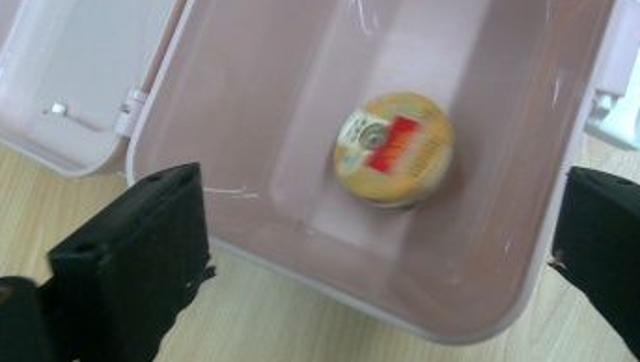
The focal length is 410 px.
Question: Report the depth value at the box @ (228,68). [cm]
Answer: 20.7 cm.

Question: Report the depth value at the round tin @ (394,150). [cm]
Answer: 23.8 cm.

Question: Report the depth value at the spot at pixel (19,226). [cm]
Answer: 34.9 cm.

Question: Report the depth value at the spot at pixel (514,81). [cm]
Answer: 24.6 cm.

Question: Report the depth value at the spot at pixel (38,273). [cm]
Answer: 33.9 cm.

